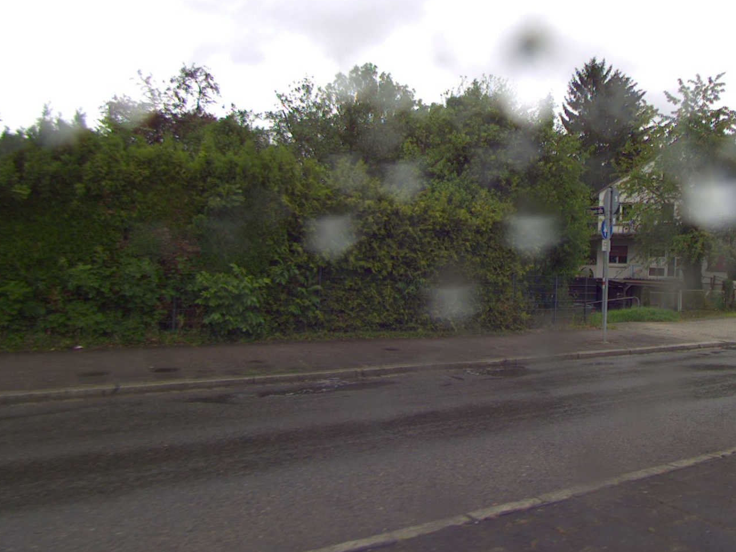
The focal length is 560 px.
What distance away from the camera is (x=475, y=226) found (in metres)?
12.6

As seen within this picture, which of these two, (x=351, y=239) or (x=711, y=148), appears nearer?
(x=351, y=239)

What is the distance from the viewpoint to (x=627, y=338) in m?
11.8

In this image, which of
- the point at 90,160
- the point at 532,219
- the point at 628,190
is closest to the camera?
the point at 90,160

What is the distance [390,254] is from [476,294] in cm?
235

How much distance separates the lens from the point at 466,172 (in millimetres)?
14502

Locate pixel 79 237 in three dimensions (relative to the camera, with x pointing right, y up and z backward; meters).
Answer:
(-4.37, 0.57, -9.26)

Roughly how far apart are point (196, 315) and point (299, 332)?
70.3 inches

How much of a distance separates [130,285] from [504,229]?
776 centimetres

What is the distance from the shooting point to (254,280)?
10249mm

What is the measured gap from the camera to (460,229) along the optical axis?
1230 cm

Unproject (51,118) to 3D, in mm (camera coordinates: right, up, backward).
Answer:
(-4684, 2262, -9069)

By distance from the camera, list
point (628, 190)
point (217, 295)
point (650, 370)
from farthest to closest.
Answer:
point (628, 190) → point (217, 295) → point (650, 370)

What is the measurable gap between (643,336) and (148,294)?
9.96 meters

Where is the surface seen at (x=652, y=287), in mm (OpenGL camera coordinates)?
(15123, -613, -28352)

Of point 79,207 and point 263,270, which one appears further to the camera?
point 263,270

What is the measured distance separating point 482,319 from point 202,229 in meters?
6.22

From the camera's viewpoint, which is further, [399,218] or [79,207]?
[399,218]

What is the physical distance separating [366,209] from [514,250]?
4.05 meters

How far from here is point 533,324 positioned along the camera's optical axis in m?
13.2

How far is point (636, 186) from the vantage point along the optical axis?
28.9 meters

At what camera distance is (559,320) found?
1483 cm

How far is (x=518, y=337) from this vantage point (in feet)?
37.6
